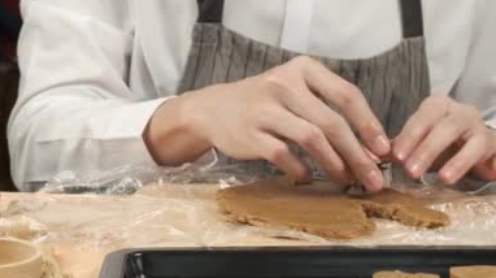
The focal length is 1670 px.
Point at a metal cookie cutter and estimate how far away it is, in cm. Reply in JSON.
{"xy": [360, 187], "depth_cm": 161.9}
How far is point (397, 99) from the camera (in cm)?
192.1
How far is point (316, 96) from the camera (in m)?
1.60
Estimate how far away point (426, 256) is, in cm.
137.5
